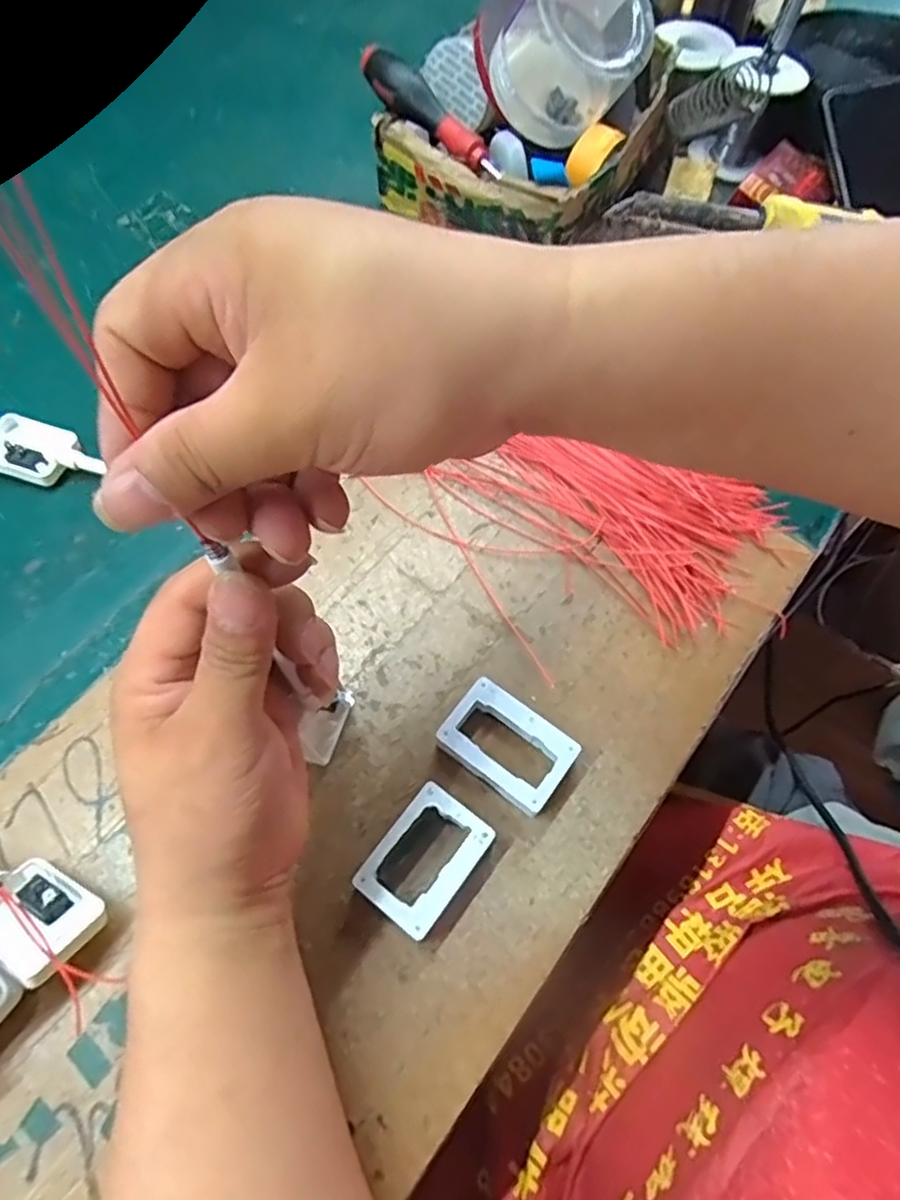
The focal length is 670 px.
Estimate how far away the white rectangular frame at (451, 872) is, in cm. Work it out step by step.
Edge pixels: (468, 808), (385, 916)
Real span parallel to the image plane ≈ 6.1 cm
Span in pixels = √((468 - 385)² + (916 - 808)²) = 136 px
Depth = focal length × real span / span in pixels = 670 × 6.1 / 136 = 30.1 cm
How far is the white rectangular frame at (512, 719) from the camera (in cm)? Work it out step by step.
Edge pixels: (455, 707), (560, 785)
Real span parallel to the image plane ≈ 6.4 cm
Span in pixels = √((560 - 455)² + (785 - 707)²) = 131 px
Depth = focal length × real span / span in pixels = 670 × 6.4 / 131 = 32.7 cm
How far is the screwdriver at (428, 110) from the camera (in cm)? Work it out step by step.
Edge pixels: (368, 46), (497, 180)
Real span parallel to the image plane ≈ 12.9 cm
Span in pixels = √((497 - 368)² + (180 - 46)²) = 186 px
Depth = focal length × real span / span in pixels = 670 × 12.9 / 186 = 46.5 cm
